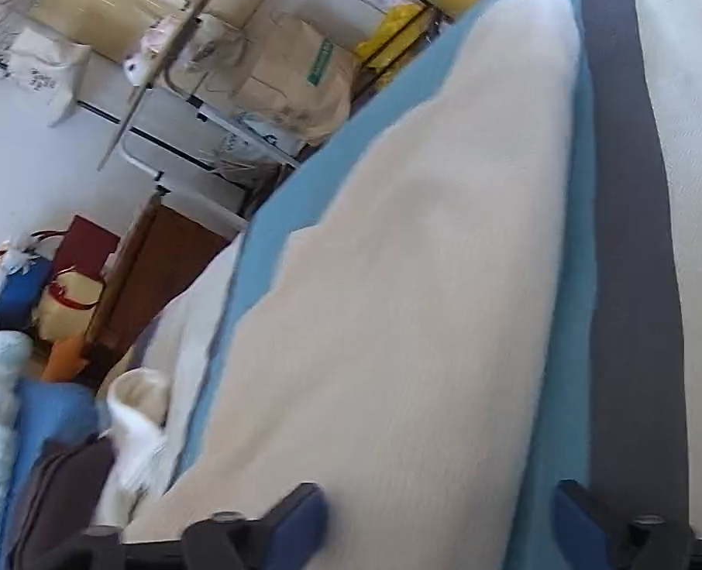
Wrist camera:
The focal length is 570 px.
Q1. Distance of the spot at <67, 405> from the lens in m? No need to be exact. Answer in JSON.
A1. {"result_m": 0.8}

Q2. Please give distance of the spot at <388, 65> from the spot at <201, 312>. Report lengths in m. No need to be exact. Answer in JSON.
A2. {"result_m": 1.2}

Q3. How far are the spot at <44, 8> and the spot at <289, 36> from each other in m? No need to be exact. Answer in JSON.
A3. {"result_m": 1.1}

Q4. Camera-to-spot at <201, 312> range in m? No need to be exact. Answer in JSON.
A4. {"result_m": 0.7}

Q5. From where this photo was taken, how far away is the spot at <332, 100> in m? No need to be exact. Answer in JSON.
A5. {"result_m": 1.6}

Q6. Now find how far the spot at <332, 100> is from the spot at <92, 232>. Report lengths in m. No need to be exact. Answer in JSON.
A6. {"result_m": 0.8}

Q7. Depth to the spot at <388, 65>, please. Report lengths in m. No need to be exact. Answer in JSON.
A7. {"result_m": 1.7}

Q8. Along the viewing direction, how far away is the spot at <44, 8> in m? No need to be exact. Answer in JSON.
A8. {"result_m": 1.8}

